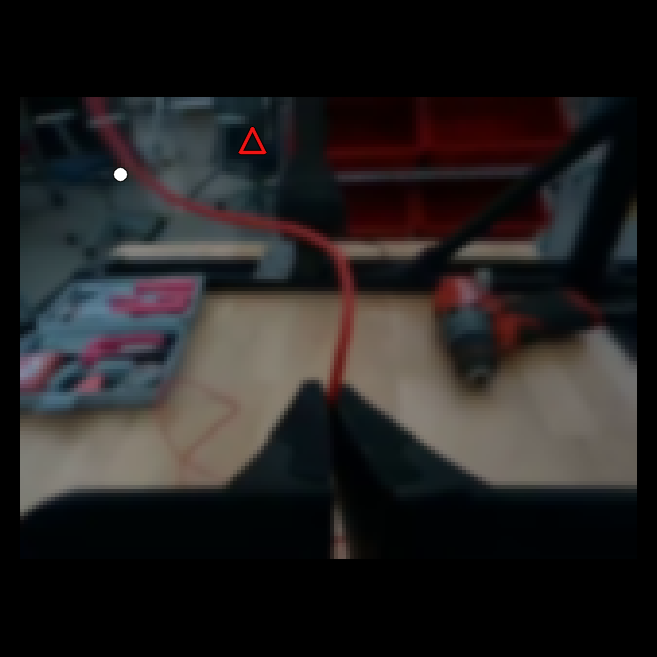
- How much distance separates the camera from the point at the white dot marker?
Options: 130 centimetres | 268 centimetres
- 268 centimetres
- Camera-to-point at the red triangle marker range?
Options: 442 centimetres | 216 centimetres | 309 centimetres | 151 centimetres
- 309 centimetres
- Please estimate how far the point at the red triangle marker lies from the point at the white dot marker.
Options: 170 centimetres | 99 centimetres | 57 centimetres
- 99 centimetres
